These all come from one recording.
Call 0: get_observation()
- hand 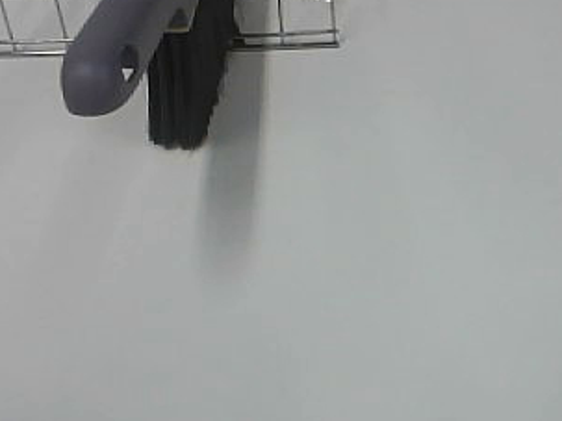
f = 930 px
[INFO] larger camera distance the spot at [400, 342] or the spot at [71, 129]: the spot at [71, 129]
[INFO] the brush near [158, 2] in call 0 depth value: 46.6 centimetres
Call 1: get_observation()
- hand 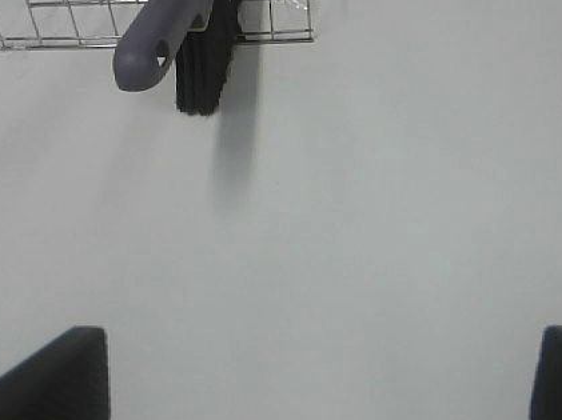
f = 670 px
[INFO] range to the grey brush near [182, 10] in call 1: 45.3 centimetres
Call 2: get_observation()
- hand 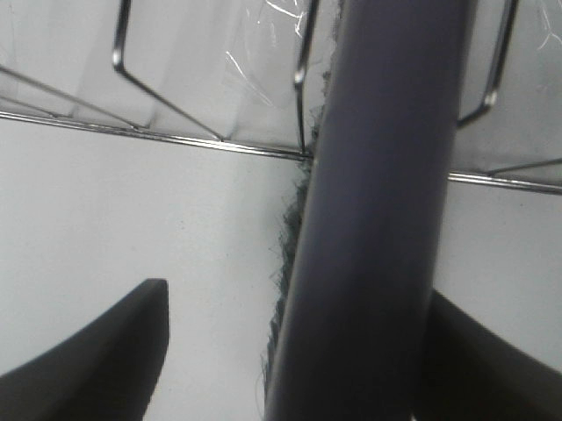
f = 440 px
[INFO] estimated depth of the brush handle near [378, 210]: 9.7 centimetres
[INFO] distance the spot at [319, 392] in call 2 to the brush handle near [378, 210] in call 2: 4.1 centimetres
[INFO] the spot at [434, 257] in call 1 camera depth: 44.2 centimetres
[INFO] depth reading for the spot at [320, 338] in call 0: 45.1 centimetres
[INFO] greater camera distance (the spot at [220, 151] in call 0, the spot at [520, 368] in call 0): the spot at [220, 151] in call 0
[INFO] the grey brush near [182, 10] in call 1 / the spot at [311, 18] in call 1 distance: 22.6 centimetres
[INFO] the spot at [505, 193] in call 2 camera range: 18.8 centimetres
